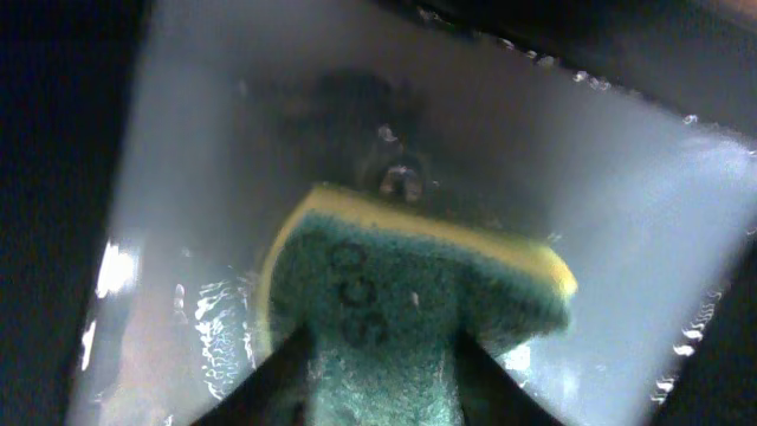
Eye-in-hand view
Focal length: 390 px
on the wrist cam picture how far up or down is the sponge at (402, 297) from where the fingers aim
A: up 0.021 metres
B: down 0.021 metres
A
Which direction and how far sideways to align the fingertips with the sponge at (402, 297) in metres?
Right 0.005 metres.
